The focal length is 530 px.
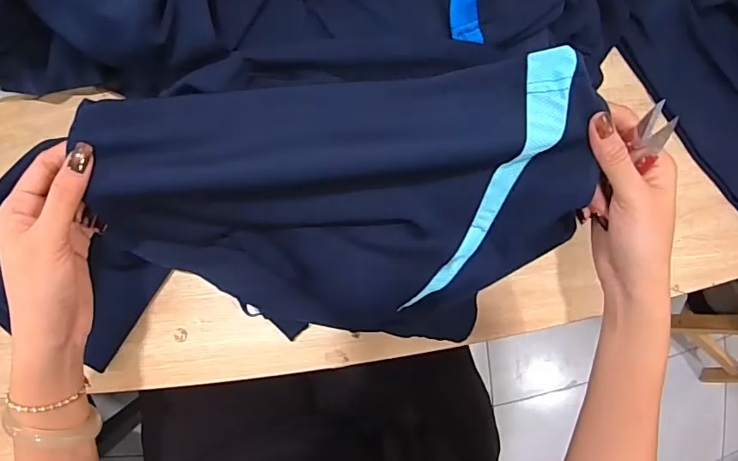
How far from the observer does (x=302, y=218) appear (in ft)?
1.070

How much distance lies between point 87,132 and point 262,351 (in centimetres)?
23.0

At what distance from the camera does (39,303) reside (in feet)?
0.823

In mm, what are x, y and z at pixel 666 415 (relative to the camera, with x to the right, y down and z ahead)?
(874, 516, 1277)

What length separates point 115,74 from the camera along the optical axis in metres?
0.381

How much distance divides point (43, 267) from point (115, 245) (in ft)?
0.437

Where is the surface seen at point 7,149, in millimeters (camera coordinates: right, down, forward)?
(-341, -81, 413)

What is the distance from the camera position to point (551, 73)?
0.296m

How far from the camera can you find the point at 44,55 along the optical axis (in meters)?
0.359

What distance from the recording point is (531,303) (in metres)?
0.451

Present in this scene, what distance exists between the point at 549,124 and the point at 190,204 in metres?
0.222

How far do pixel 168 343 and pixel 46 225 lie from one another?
0.612 feet

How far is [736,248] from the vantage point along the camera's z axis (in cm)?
47.8

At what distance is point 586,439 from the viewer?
352mm

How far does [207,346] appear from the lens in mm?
413

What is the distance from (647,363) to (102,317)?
1.381 ft

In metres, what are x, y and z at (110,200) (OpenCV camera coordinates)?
(-0.154, -0.019, 0.289)
